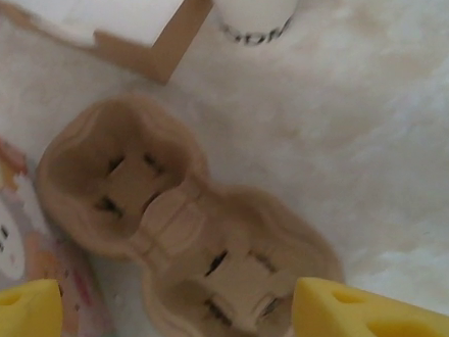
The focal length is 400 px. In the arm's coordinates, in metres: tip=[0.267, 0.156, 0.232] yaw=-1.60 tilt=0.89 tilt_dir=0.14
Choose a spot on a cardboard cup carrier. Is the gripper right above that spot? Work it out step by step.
Cardboard cup carrier: pixel (185, 234)
Going straight down, the gripper lands at: (233, 314)
Error right in the image ≈ -0.024 m
Error up in the image ≈ 0.046 m
Image right, in the arm's axes = (cos(yaw), sin(yaw)) = (cos(-1.60), sin(-1.60)) = (-0.029, -1.000)
Image up, in the arm's axes = (-sin(yaw), cos(yaw)) = (1.000, -0.029)
Move = error right × image right + error up × image up = -0.024 × (-0.029, -1.000) + 0.046 × (1.000, -0.029) = (0.047, 0.023) m
Target = tip + move = (0.267, 0.156) + (0.047, 0.023) = (0.314, 0.179) m
Length of the move = √(0.047² + 0.023²) = 0.052 m
Lined up (within 0.02 m)? 0.052 ≥ 0.02, so no
